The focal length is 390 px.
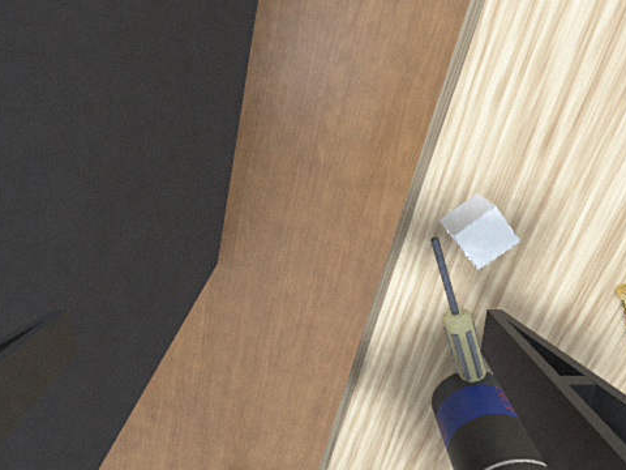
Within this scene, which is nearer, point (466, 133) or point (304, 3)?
point (466, 133)

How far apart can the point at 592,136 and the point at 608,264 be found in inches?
3.36

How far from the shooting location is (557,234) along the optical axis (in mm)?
240

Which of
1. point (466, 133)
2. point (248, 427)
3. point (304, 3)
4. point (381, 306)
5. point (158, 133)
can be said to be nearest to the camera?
point (466, 133)

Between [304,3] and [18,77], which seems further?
[304,3]

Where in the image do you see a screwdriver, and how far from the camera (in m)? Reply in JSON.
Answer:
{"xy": [459, 328], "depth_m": 0.244}

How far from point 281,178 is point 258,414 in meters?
0.917

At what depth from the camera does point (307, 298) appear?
4.256ft

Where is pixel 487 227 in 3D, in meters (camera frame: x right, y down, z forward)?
(0.095, -0.004, 0.210)

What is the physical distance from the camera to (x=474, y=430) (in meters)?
0.235

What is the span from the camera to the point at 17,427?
13.93 inches

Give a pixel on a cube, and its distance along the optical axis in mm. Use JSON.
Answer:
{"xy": [479, 230], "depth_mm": 211}

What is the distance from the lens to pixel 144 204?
53.4 cm

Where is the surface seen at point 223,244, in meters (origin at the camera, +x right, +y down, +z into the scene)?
(-0.281, 0.030, 1.234)

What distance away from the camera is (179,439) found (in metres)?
1.533

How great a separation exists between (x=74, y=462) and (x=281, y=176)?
32.61 inches

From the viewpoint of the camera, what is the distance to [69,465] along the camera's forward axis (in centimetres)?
48.1

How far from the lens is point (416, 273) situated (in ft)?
0.823

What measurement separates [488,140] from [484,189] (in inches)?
1.14
